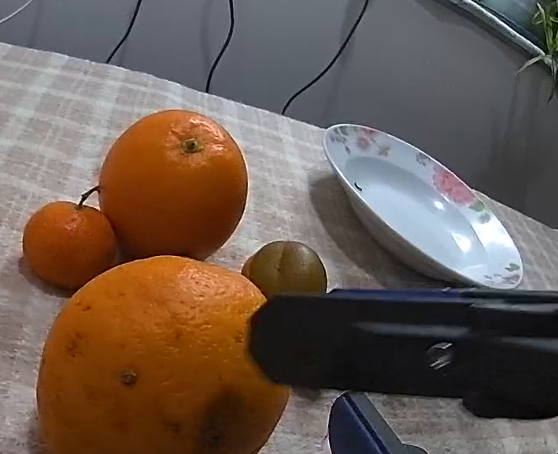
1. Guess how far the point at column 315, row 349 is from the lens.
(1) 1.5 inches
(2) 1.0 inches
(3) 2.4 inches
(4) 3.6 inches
(4)
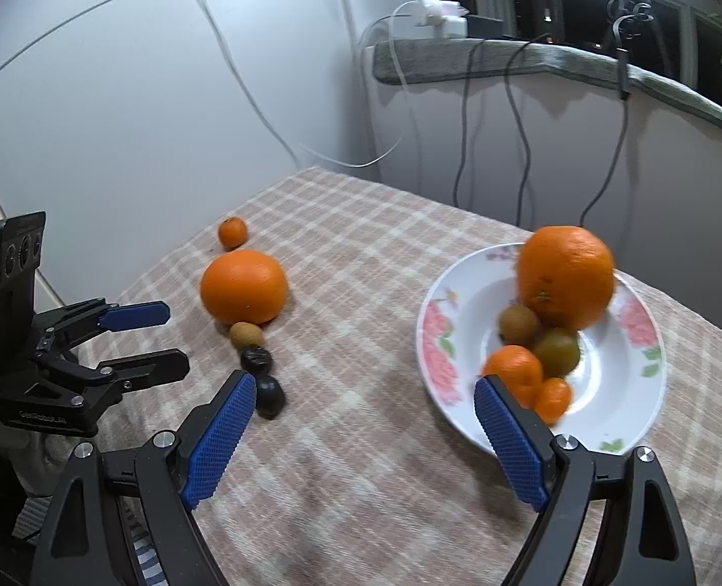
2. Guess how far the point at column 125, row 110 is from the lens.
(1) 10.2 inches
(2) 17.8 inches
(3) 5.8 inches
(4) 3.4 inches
(1)
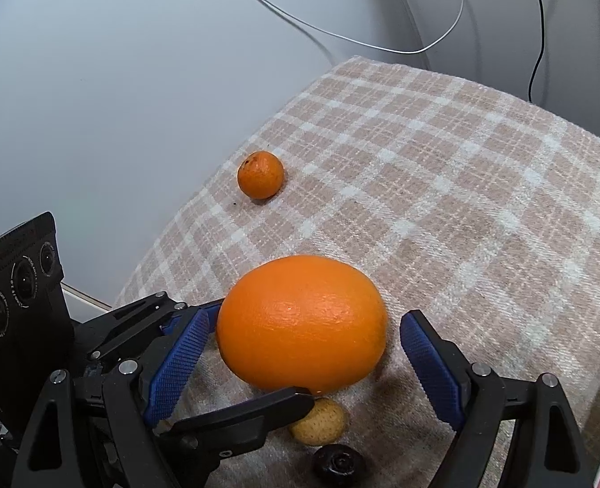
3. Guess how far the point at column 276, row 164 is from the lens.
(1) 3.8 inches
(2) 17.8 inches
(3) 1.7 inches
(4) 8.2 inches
(4)
